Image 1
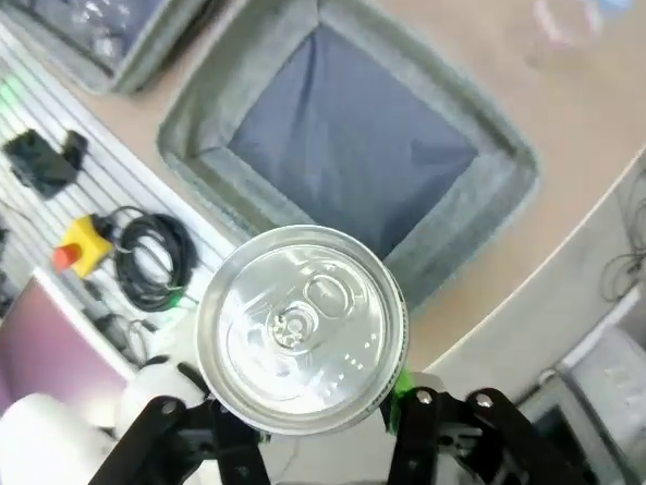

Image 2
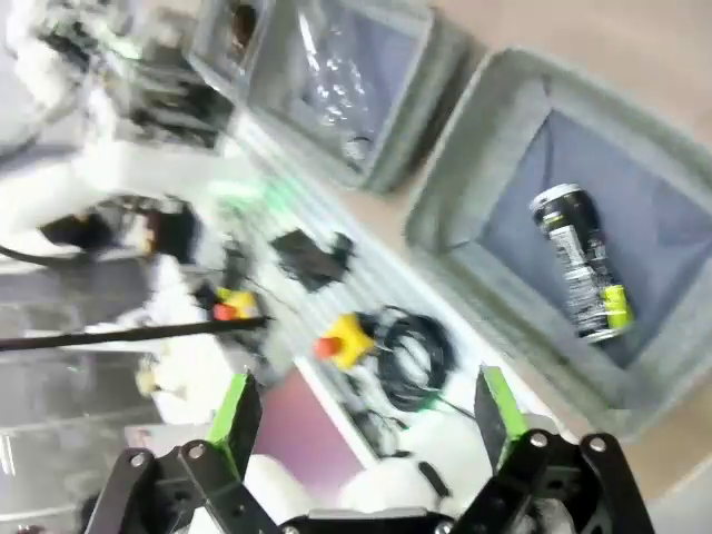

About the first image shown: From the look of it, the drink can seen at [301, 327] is 107 millimetres from the camera.
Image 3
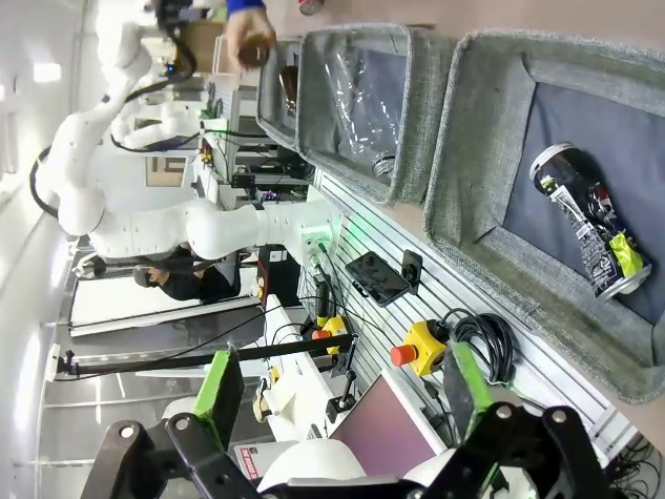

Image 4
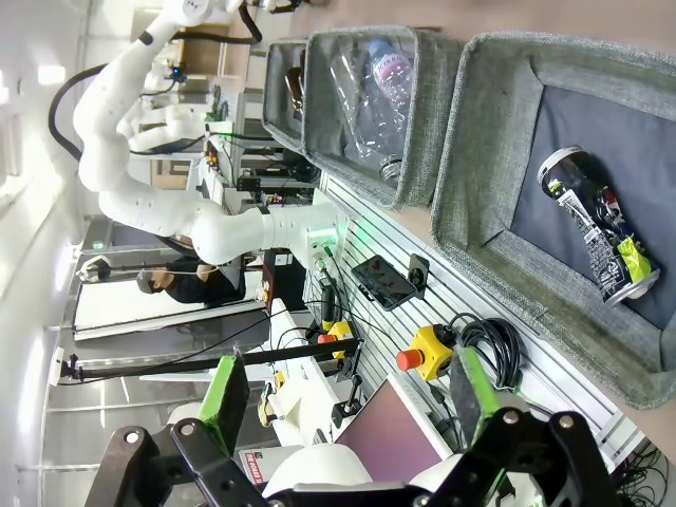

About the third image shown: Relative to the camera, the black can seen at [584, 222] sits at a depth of 258 millimetres.
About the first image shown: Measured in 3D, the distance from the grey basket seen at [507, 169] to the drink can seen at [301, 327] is 315 millimetres.
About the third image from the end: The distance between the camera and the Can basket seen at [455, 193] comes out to 401 millimetres.
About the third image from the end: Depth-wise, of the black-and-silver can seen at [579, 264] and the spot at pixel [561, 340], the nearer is the black-and-silver can seen at [579, 264].
